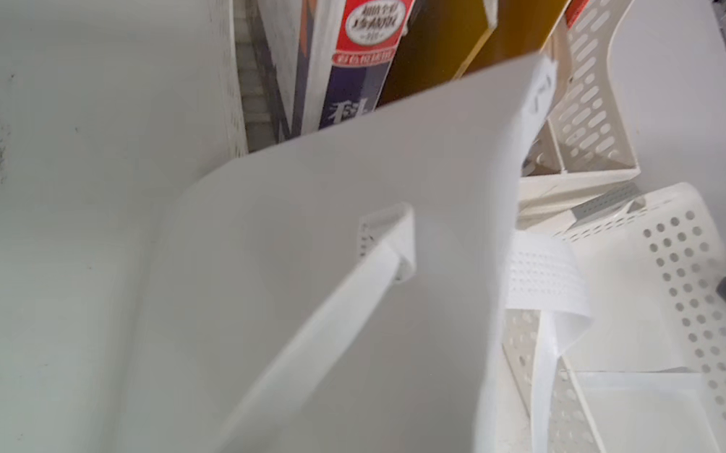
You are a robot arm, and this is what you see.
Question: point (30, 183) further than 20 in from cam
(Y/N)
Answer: N.

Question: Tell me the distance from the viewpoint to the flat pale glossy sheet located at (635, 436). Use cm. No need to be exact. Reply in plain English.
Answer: The flat pale glossy sheet located at (635, 436) is at a depth of 42 cm.

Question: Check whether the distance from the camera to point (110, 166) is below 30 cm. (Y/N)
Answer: N.

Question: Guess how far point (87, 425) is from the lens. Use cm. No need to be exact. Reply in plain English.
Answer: The depth of point (87, 425) is 32 cm.

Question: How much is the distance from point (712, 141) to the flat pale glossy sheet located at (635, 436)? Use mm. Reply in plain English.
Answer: The direct distance between point (712, 141) and the flat pale glossy sheet located at (635, 436) works out to 369 mm.

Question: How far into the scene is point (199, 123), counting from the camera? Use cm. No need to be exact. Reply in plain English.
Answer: Point (199, 123) is at a depth of 41 cm.

